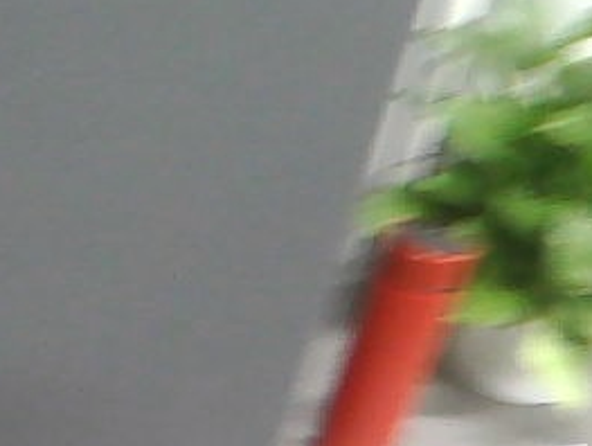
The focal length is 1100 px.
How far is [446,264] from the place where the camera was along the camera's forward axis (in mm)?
810

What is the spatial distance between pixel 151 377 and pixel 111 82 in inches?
5.61

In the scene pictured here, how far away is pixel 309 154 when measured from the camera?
46.0cm

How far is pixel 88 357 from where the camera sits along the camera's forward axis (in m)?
0.471

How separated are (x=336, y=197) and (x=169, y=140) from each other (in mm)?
81

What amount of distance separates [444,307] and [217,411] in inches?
13.83

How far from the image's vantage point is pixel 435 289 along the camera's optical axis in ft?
2.678

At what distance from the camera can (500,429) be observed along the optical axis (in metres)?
1.050

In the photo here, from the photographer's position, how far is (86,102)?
41.7 cm

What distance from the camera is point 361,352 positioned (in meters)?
0.852

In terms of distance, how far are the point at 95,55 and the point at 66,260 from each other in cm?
8.8

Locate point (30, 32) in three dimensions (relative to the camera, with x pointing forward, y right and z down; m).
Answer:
(0.398, -0.097, -0.070)

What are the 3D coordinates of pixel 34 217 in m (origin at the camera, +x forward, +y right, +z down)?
(0.432, -0.104, -0.003)

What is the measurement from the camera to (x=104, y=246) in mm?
448

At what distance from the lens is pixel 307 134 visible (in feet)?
1.493

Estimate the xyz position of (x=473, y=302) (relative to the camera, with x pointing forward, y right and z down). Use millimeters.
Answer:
(962, 149, 68)

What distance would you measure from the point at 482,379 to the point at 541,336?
149mm

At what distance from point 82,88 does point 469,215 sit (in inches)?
24.35
